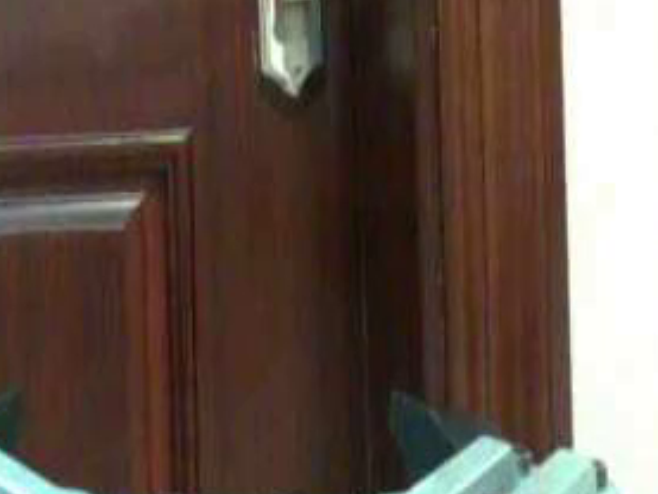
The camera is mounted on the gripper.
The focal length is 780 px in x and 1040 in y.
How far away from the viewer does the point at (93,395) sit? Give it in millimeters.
508 mm

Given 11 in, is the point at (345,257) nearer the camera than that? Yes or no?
No

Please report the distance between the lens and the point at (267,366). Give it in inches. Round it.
21 in

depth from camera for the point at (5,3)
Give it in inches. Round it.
19 in

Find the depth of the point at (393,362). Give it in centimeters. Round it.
50 cm

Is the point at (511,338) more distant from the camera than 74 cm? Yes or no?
No

